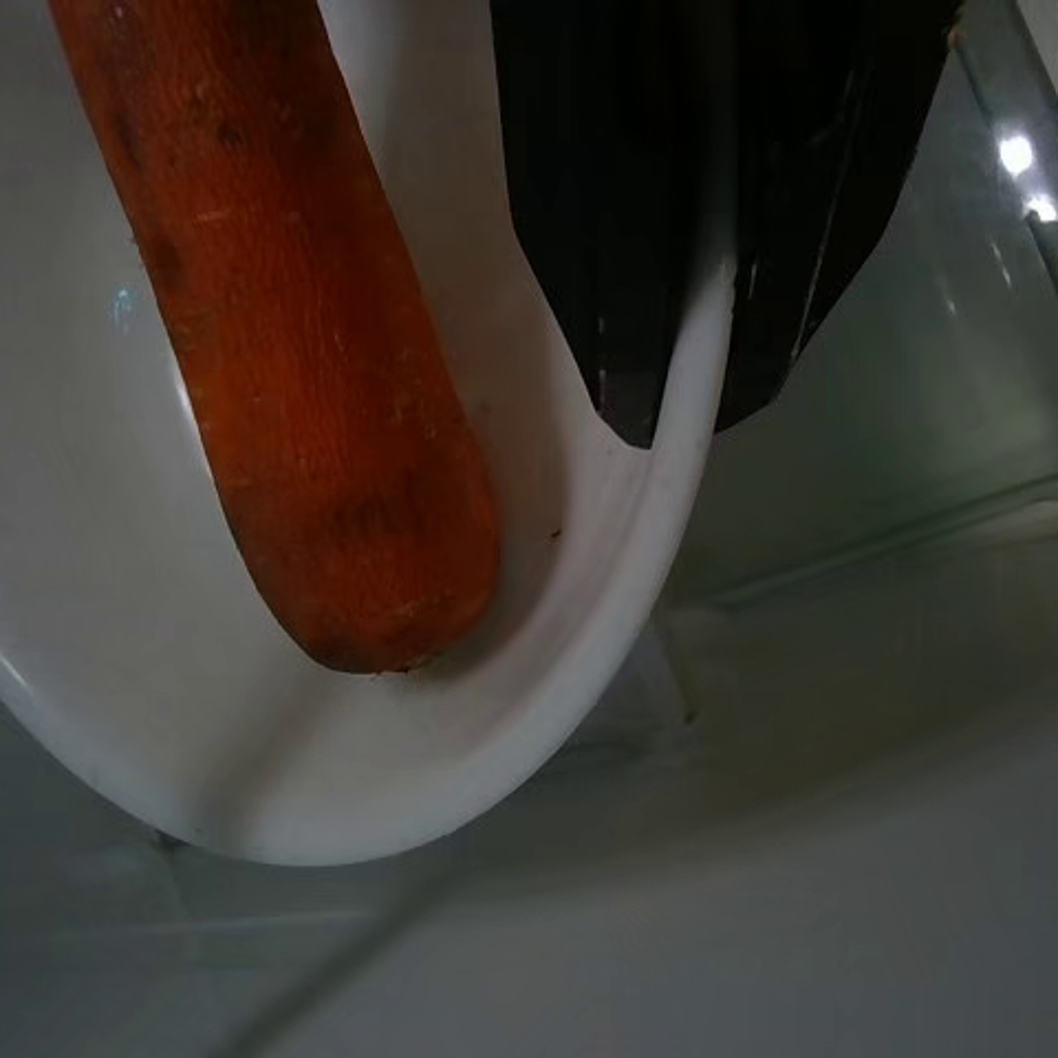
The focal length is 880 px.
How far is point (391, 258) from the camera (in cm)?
11.6
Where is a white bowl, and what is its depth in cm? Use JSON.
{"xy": [60, 523], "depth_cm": 15.6}
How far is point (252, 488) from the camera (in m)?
0.112
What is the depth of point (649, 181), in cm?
6.4
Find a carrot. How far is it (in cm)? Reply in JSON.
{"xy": [344, 457], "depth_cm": 11.0}
